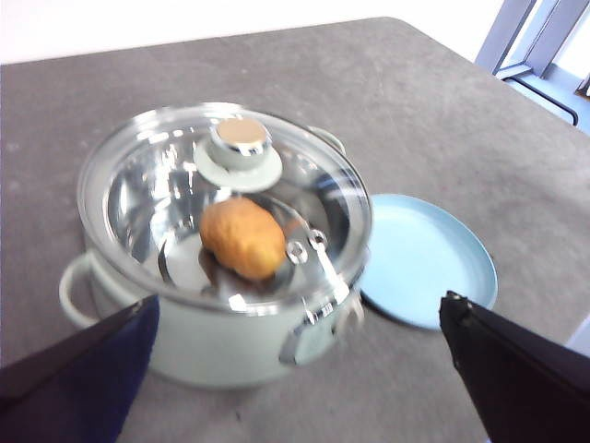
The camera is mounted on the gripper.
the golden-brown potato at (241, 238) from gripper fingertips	24.2cm
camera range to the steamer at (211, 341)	30.4cm
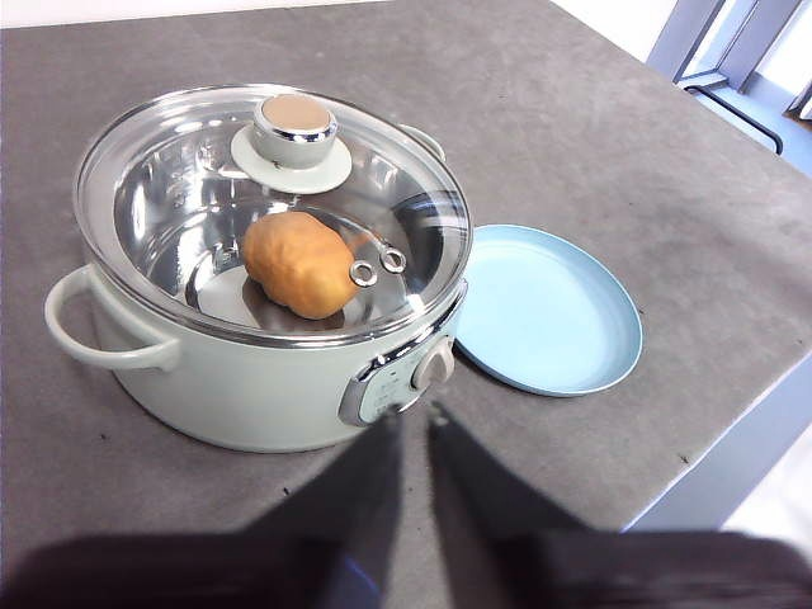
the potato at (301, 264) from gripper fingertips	26.3cm
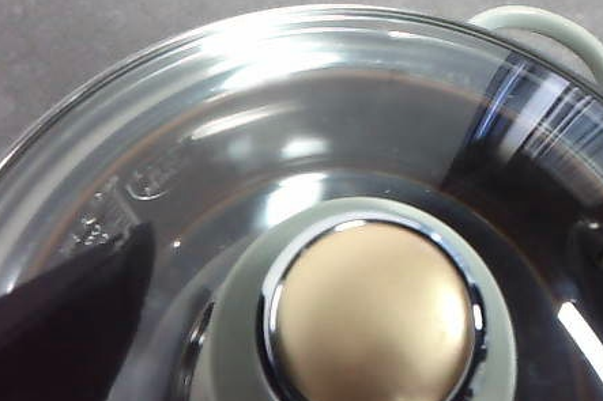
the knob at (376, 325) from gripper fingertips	1.8cm
